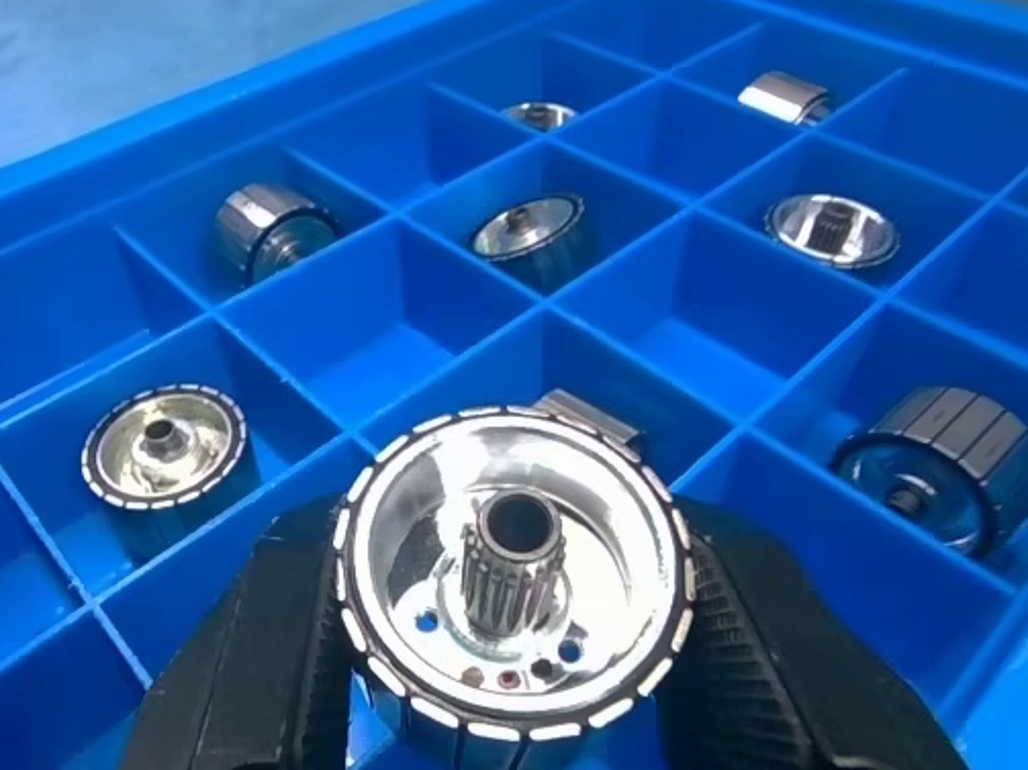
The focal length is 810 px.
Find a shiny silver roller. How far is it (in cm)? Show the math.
Pixel: (514, 574)
Edge pixels: (390, 446), (621, 716)
Size in pixels = √((621 - 390)² + (716 - 446)²) = 355 px
True size ≈ 3.6 cm
Distance = focal length × true size / size in pixels = 810 × 3.6 / 355 = 8.2 cm
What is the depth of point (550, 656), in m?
0.08
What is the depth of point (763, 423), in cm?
16.5
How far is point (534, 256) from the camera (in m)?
0.22
